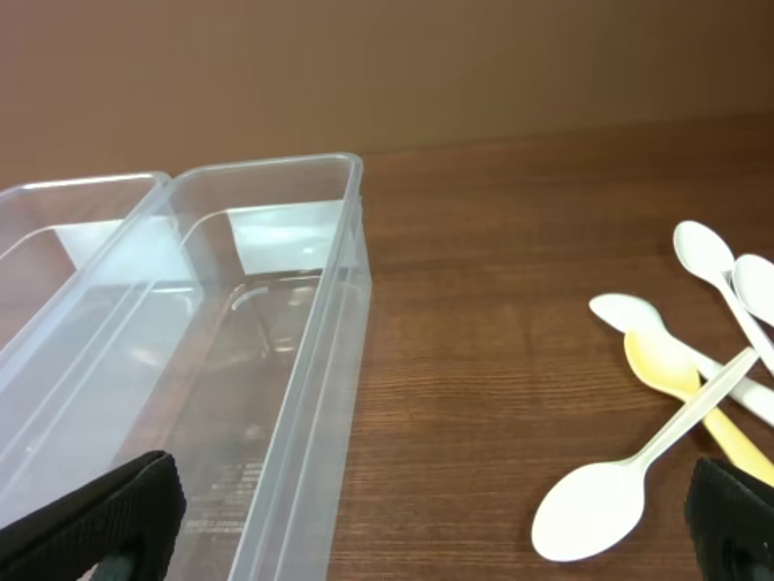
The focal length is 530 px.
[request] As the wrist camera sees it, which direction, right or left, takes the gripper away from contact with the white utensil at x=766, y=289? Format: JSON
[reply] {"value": "left"}
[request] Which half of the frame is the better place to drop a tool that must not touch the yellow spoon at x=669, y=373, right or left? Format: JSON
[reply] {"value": "left"}
